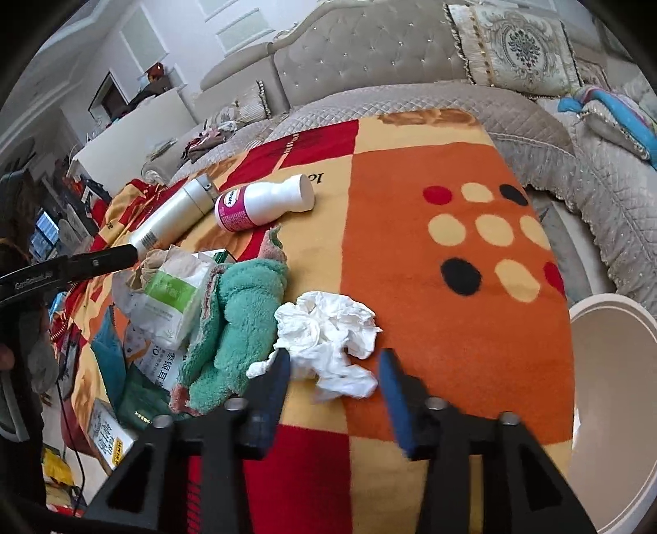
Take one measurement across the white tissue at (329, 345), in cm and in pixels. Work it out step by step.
Actual size ≈ 5.7 cm
Edge pixels: (274, 344), (373, 347)
Size in the image = sqrt((373 - 274)^2 + (347 - 344)^2) = 99 px
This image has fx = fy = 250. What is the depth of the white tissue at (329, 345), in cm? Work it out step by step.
Depth = focal length * actual size / size in the image = 250 * 5.7 / 99 = 14.4 cm
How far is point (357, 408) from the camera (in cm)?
13.1
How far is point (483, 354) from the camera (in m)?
0.12
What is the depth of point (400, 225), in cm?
20.2
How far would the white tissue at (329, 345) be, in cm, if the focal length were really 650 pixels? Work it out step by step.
Depth = focal length * actual size / size in the image = 650 * 5.7 / 99 = 37.4 cm
